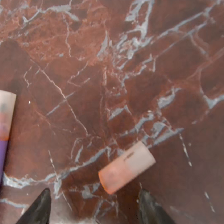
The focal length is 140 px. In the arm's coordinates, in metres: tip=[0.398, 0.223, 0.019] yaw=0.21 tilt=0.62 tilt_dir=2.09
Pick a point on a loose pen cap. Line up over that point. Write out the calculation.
Loose pen cap: pixel (126, 167)
Going straight down, the gripper lands at: (94, 189)
Gap right in the picture: about 0.024 m
Gap up in the picture: about 0.017 m
Picture right, in the arm's axes = (cos(yaw), sin(yaw)) = (cos(0.21), sin(0.21)) = (0.978, 0.208)
Picture up, in the arm's axes = (-sin(yaw), cos(yaw)) = (-0.208, 0.978)
Move = gap right * picture right + gap up * picture up = 0.024 * (0.978, 0.208) + 0.017 * (-0.208, 0.978) = (0.020, 0.022) m
Target = tip + move = (0.398, 0.223) + (0.020, 0.022) = (0.418, 0.245) m
Distance to move = sqrt(0.020^2 + 0.022^2) = 0.030 m
Lined up before the move (within 0.02 m)? 0.030 >= 0.02, so no
